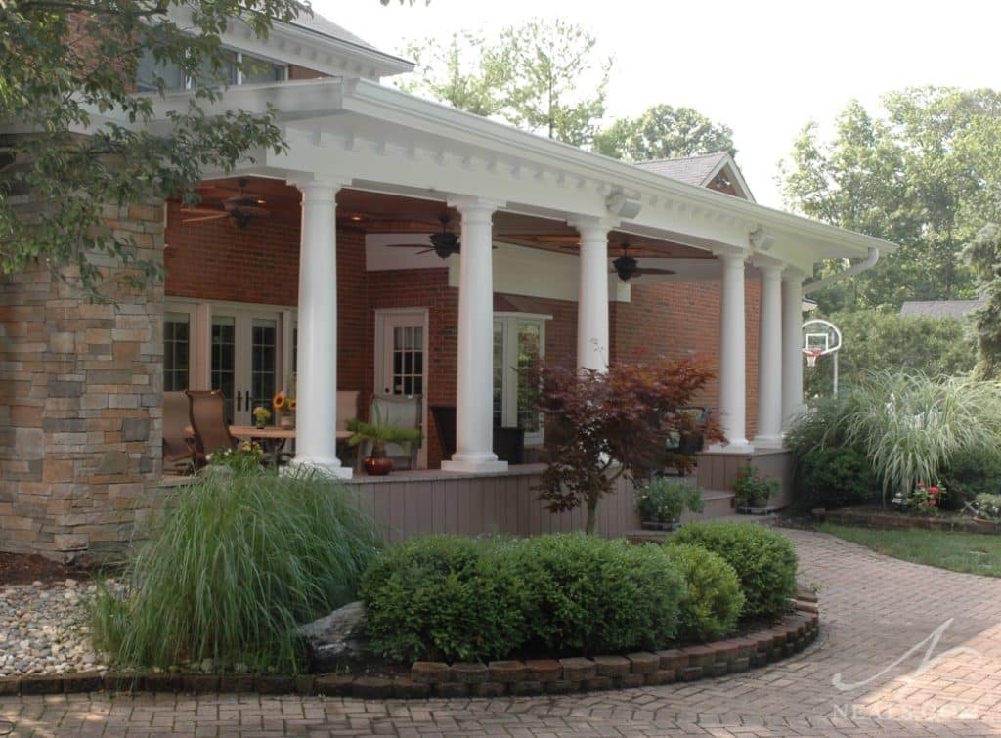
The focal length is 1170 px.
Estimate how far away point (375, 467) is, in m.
9.844
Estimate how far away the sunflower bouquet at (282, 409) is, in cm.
1153.9
